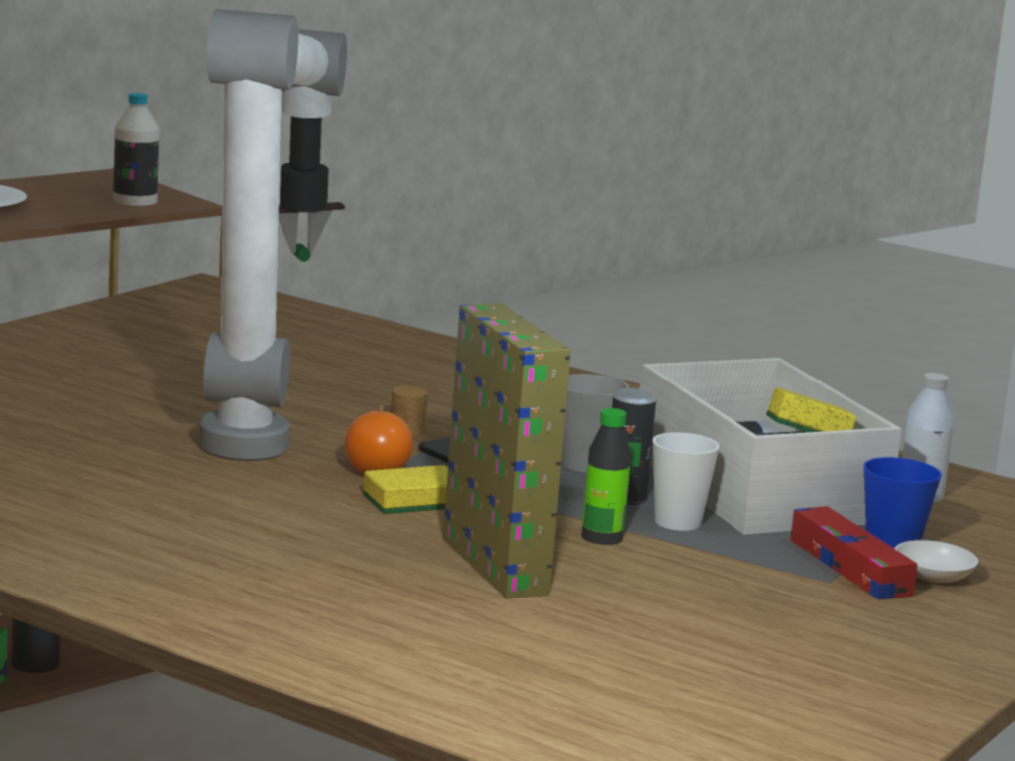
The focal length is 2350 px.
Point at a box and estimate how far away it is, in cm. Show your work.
Location: (853, 553)
Edges: (840, 573), (867, 531)
Span in the image = sqrt((867 - 840)^2 + (573 - 531)^2) = 50 px
Physical span: about 5.9 cm
Depth = focal length * physical span / span in the image = 2350 * 5.9 / 50 = 277.3 cm
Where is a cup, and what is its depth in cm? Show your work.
Location: (682, 479)
Edges: (685, 433), (685, 529)
Span in the image = 529 - 433 = 96 px
Physical span: about 11.8 cm
Depth = focal length * physical span / span in the image = 2350 * 11.8 / 96 = 288.9 cm
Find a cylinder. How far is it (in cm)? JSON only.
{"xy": [410, 407], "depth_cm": 301.4}
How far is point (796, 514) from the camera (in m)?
2.74
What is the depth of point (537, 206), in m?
6.43
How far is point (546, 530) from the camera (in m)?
2.51
